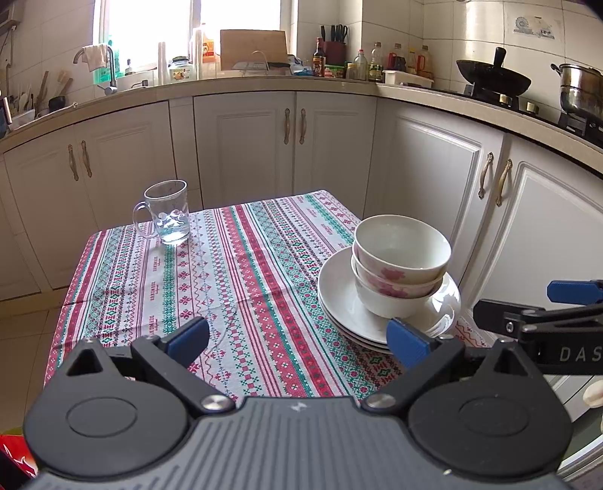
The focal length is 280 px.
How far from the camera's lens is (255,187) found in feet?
3.629

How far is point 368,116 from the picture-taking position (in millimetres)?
1090

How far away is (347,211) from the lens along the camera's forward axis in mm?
585

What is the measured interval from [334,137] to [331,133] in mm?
22

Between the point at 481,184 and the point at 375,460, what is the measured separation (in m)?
0.868

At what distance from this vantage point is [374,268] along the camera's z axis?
27.0cm

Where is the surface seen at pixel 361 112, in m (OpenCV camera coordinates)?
(0.266, -0.603, 1.070)

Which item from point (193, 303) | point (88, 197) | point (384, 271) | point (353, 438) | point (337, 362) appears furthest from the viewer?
point (88, 197)

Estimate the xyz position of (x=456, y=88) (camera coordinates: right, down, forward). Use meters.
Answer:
(0.809, -0.854, 1.092)

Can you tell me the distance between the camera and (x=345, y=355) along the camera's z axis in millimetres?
301

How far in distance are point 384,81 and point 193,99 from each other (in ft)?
3.029

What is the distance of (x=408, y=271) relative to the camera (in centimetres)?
25.2

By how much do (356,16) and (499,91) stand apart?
85.2 cm

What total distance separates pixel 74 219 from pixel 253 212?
2.769 ft

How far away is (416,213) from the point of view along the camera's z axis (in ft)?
3.345

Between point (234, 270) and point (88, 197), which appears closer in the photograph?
point (234, 270)

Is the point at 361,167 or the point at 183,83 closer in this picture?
the point at 183,83

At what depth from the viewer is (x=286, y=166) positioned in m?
1.101

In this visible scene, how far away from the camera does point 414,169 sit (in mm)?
973

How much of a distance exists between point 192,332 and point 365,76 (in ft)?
4.817

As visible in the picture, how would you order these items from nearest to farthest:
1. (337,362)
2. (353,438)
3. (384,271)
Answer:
(353,438), (384,271), (337,362)

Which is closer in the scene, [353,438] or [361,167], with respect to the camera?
[353,438]

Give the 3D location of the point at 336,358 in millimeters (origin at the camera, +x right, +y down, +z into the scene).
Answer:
(41, 115, 297)
